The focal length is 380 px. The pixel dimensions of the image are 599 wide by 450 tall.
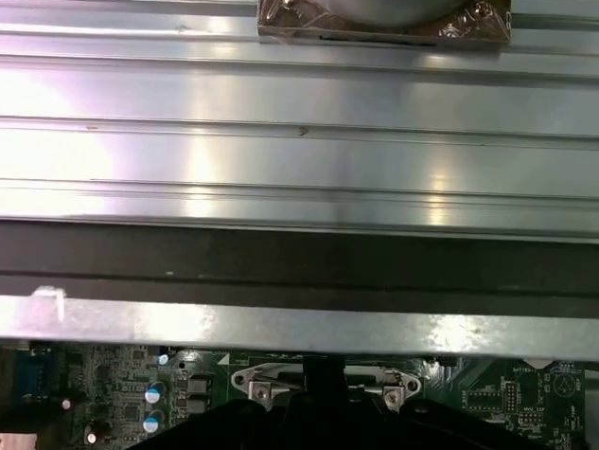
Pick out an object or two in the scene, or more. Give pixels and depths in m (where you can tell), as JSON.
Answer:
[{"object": "table slats", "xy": [301, 92], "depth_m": 0.240}, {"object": "case wall", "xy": [301, 324]}]

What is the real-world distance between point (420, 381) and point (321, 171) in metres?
0.136

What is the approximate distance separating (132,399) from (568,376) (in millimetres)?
239

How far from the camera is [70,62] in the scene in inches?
9.39

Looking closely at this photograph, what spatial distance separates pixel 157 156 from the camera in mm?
239

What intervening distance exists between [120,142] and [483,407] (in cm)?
26.5

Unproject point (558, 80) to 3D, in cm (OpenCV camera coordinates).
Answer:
(16.7, -9.3, 24.0)

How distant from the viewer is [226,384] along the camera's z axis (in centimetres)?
20.1

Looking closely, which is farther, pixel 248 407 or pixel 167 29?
pixel 167 29

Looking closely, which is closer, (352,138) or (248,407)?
(248,407)

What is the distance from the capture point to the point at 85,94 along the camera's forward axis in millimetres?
238

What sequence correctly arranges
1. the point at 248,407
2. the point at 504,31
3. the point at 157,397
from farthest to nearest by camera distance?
the point at 504,31, the point at 157,397, the point at 248,407

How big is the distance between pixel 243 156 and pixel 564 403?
233 millimetres

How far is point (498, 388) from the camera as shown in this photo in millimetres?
203

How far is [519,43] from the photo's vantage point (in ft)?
0.795

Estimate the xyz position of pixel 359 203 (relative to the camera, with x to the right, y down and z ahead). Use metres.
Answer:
(0.038, -0.014, 0.240)

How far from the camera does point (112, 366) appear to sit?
0.661ft

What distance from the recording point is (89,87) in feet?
0.780
